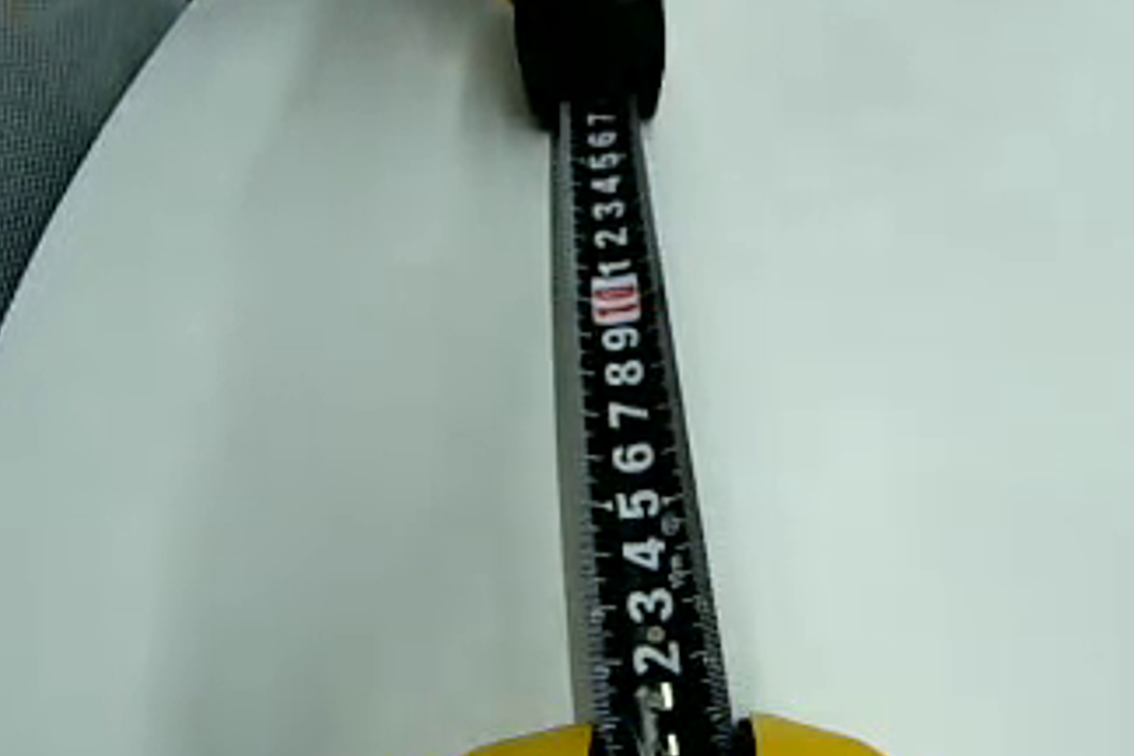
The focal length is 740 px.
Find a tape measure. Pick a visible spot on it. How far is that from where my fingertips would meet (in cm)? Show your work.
Where the fingertips would meet: at (697, 691), depth ≈ 12.5 cm
Tape measure: at (659, 708), depth ≈ 11.4 cm
Forward = object depth - fingertip depth = 11.4 - 12.5 = -1.1 cm
Right of the fingertips ≈ -0.7 cm
Down from the fingertips ≈ -0.2 cm
Total distance = sqrt(forward^2 + right^2 + down^2) = sqrt((-1.1)^2 + (-0.7)^2 + (-0.2)^2) = 1.3 cm
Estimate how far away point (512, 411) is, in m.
0.165
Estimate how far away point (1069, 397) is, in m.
0.165
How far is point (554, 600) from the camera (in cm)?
14.1
